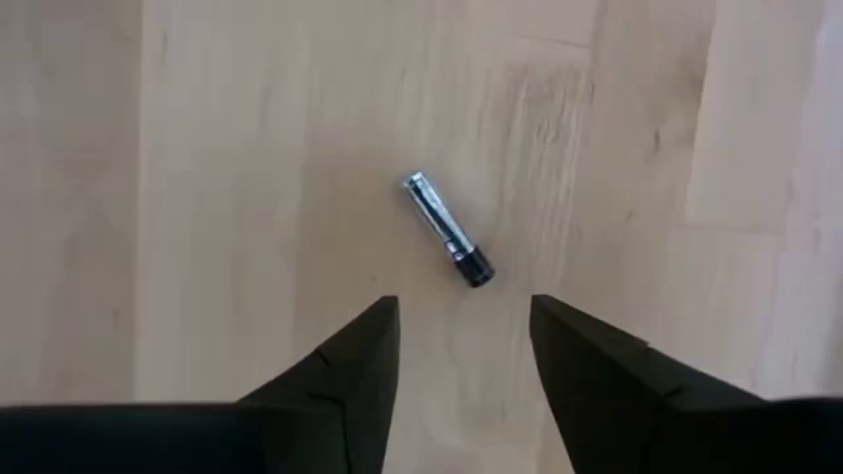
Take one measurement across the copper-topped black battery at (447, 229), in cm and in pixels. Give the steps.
Real size ≈ 4.2 cm
Endpoints: (409, 176), (485, 282)
Apparent size = √((485 - 409)² + (282 - 176)²) = 130 px
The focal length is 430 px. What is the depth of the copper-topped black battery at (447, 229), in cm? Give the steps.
Distance from the camera = focal length · real size / apparent size = 430 · 4.2 / 130 = 13.9 cm
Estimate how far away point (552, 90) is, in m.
0.141
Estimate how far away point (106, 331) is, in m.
0.122
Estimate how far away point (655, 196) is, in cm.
15.4
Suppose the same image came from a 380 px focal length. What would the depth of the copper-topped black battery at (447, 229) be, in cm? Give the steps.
Distance from the camera = focal length · real size / apparent size = 380 · 4.2 / 130 = 12.3 cm
